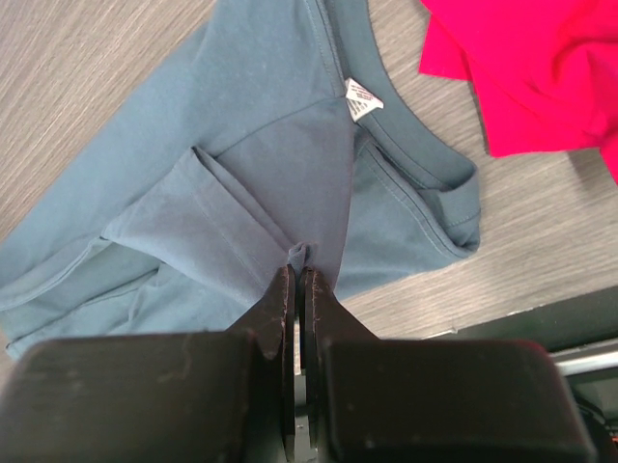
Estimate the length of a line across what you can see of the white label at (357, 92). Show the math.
Physical size: about 2.5 cm
Edge pixels: (350, 78), (368, 112)
Size in pixels = sqrt((368 - 350)^2 + (112 - 78)^2) = 38 px
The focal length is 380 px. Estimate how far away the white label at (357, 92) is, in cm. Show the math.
Distance = focal length * physical size / size in pixels = 380 * 2.5 / 38 = 25.0 cm
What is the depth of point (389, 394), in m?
0.031
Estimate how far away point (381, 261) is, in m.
0.279
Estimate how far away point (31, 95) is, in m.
0.383
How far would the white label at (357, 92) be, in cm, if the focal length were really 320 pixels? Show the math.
Distance = focal length * physical size / size in pixels = 320 * 2.5 / 38 = 21.1 cm
